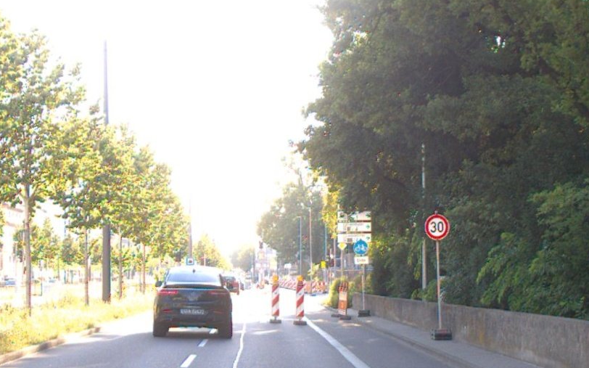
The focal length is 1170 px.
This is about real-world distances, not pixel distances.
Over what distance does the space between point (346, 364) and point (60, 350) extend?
235 inches

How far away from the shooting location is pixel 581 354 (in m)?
17.2

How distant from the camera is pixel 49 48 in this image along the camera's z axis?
101 ft

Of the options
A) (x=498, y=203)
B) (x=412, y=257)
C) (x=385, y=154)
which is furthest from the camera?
(x=412, y=257)

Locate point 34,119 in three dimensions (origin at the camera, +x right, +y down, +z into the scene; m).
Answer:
(-6.67, -1.56, 30.10)

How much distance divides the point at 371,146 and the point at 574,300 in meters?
19.8

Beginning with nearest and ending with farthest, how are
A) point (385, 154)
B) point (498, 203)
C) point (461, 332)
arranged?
point (498, 203) < point (461, 332) < point (385, 154)

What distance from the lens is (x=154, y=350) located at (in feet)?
78.3

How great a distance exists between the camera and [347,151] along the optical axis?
1649 inches

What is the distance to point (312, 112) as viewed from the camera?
45708mm

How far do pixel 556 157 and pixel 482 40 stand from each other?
9.83m

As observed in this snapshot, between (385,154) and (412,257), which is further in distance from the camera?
(412,257)

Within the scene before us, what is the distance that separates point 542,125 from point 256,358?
7530mm

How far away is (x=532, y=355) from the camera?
20306mm

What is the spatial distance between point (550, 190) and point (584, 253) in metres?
3.59

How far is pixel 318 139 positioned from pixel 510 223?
19493 mm

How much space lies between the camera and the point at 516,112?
29.0 meters

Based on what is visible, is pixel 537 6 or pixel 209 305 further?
pixel 209 305

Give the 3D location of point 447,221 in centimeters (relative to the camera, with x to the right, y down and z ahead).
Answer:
(375, 88, 2891)

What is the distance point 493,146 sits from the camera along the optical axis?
33.0 m

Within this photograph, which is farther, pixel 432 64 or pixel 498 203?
pixel 432 64

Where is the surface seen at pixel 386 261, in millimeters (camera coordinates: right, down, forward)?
(4312, 3474, 54954)

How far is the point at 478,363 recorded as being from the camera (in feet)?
67.9
